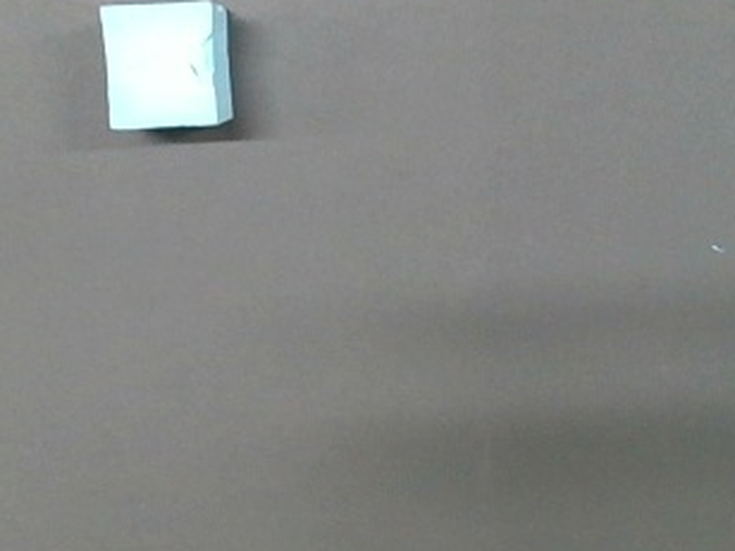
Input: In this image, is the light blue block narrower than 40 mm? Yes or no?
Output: No
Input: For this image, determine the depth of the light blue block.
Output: 473 mm
